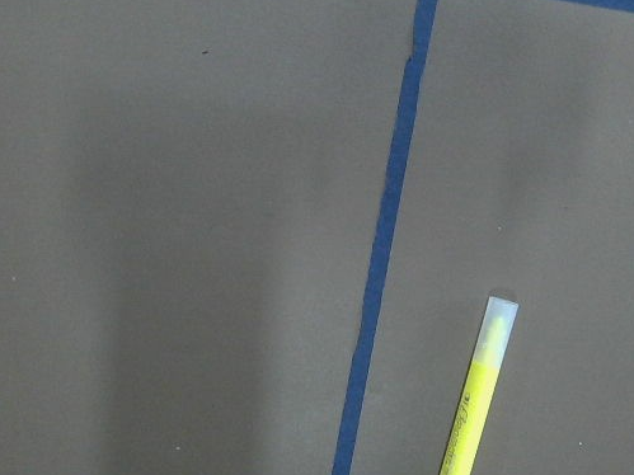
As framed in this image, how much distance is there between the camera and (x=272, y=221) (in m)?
0.318

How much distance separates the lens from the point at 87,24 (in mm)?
314

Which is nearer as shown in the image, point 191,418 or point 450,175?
point 450,175

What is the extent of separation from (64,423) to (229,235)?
14.4 centimetres

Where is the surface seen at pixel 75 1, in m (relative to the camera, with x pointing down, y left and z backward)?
(-0.122, 0.125, -0.313)

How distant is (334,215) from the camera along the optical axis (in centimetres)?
31.5

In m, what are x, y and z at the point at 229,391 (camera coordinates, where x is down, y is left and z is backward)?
(0.086, 0.049, -0.329)

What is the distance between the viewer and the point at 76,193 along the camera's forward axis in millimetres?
324

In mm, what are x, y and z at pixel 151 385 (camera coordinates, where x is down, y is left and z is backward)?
(83, 92, -332)

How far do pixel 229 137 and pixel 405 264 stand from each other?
4.56 inches

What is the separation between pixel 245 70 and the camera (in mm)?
310

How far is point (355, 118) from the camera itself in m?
0.309

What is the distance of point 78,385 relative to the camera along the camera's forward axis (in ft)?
1.100

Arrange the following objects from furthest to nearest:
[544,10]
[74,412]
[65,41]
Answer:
[74,412]
[65,41]
[544,10]

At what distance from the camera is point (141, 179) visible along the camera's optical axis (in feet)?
1.051

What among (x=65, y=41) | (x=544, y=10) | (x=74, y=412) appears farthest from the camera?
(x=74, y=412)

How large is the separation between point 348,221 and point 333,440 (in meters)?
0.123

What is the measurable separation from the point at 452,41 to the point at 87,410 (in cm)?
28.4

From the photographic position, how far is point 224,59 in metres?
0.311

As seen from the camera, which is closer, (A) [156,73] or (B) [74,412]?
(A) [156,73]

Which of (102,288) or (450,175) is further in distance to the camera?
(102,288)

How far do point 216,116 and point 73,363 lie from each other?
0.160m

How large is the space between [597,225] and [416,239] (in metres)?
0.096
